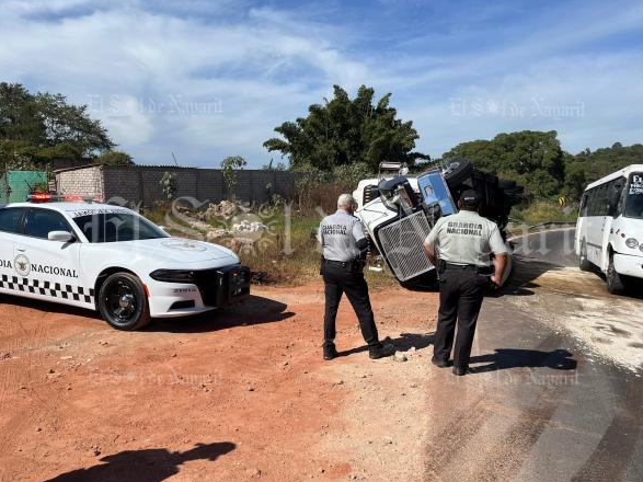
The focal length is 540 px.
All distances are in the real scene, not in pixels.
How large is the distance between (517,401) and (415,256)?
15.2 ft

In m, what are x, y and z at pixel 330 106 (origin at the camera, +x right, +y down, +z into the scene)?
(0.52, -7.96, 32.03)

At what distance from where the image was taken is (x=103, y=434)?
3.91m

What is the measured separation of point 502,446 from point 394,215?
5.86 m

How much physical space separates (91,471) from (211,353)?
239 centimetres

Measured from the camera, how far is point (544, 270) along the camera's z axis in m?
13.4

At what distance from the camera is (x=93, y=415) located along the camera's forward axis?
13.8 feet

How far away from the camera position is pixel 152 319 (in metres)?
6.67

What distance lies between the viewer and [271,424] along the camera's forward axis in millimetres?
4090

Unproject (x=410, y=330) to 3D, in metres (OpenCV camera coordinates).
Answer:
(1.12, 1.13, 6.82)

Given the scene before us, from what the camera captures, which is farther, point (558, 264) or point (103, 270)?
point (558, 264)

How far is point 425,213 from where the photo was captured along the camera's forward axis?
9259 millimetres

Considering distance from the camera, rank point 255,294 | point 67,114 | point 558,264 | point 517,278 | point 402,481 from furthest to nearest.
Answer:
point 67,114
point 558,264
point 517,278
point 255,294
point 402,481

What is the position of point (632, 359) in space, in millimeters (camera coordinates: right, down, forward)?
(3403, 1300, 5876)

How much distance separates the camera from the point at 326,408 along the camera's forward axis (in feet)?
14.5

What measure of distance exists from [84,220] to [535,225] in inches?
1073

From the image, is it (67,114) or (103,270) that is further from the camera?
(67,114)

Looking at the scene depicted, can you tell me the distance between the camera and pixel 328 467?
3482mm

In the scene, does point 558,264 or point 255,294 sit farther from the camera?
point 558,264

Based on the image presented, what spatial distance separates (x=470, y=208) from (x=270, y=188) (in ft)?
65.7

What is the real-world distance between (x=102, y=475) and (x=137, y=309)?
3.16m

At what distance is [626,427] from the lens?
4135 mm

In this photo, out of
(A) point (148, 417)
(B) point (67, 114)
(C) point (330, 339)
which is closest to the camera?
(A) point (148, 417)
